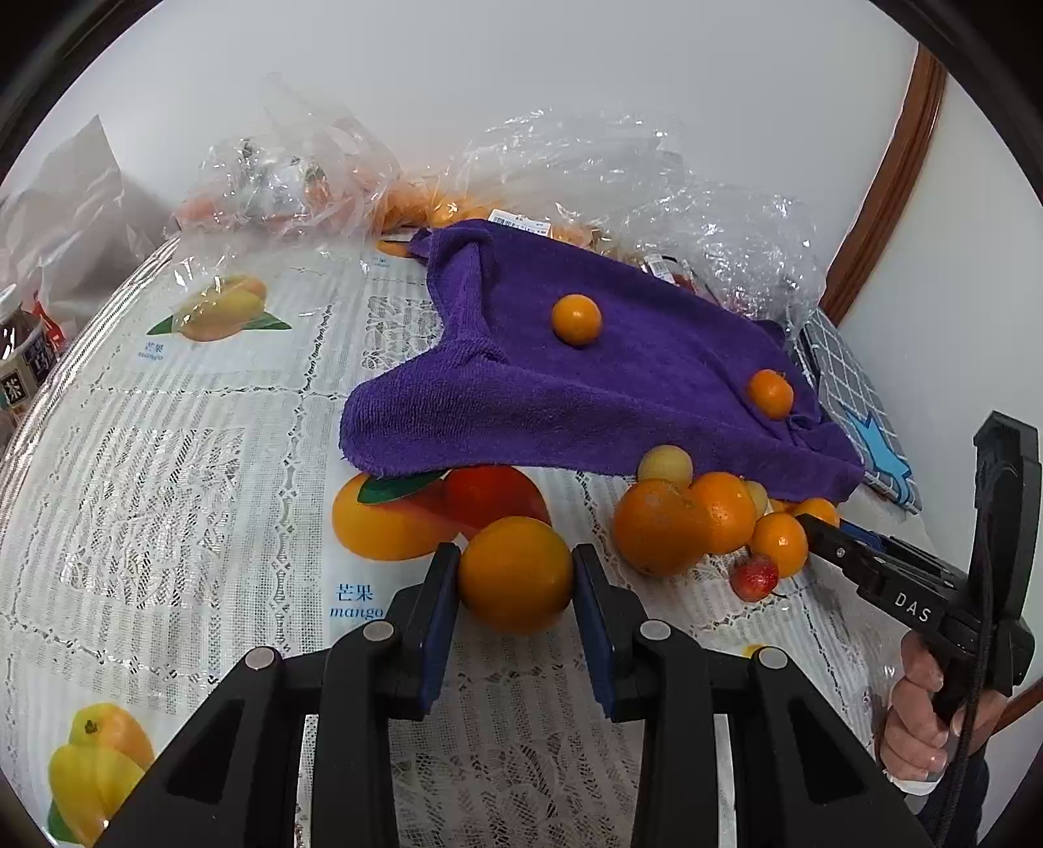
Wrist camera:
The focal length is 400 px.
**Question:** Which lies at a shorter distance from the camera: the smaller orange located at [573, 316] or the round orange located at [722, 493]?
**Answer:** The round orange.

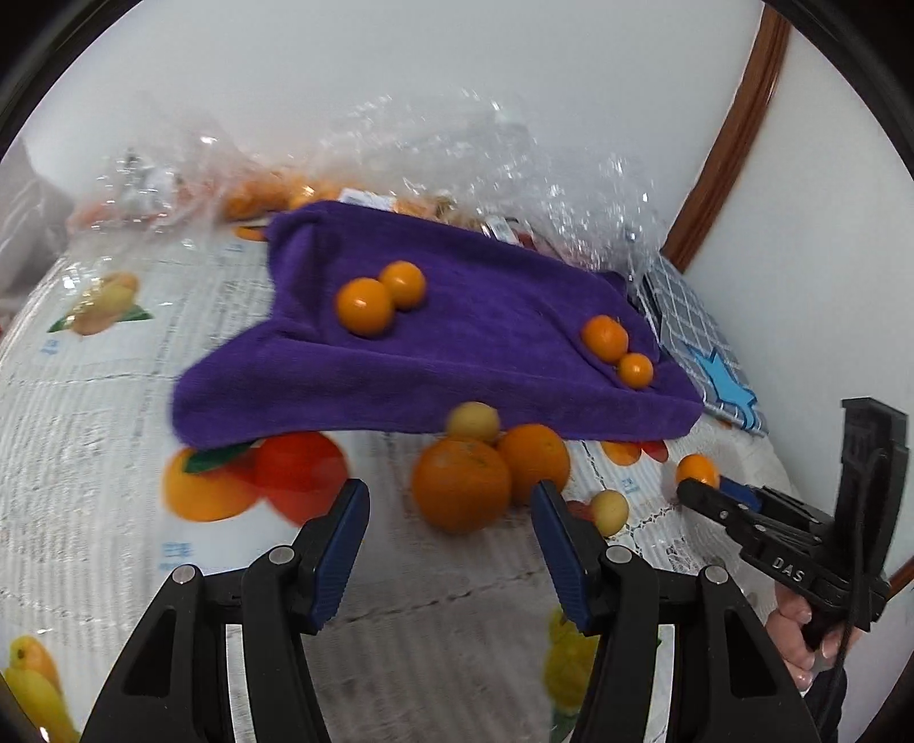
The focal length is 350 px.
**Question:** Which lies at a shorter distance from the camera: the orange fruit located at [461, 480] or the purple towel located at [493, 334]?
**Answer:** The orange fruit.

